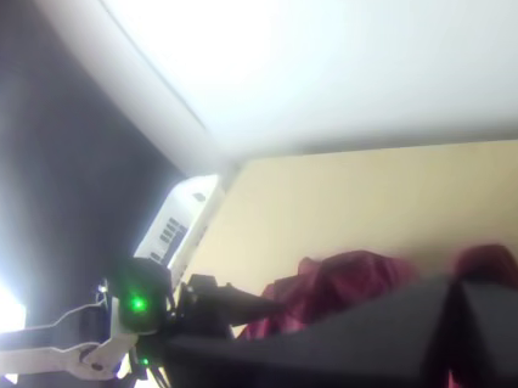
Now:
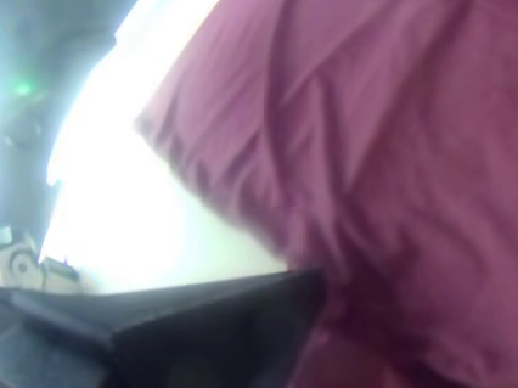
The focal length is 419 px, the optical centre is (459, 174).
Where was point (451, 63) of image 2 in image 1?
hidden
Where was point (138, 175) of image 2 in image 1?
out of view
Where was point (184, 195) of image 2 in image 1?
out of view
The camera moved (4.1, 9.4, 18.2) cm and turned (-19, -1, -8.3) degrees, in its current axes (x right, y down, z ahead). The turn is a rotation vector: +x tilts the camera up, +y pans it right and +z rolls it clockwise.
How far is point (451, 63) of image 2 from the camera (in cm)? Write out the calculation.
Same point in image 1: hidden, so can't triangulate
Depth: about 29.1 cm
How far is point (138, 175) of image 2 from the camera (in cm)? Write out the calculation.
Same point in image 1: out of view, so can't triangulate
Depth: about 40.0 cm
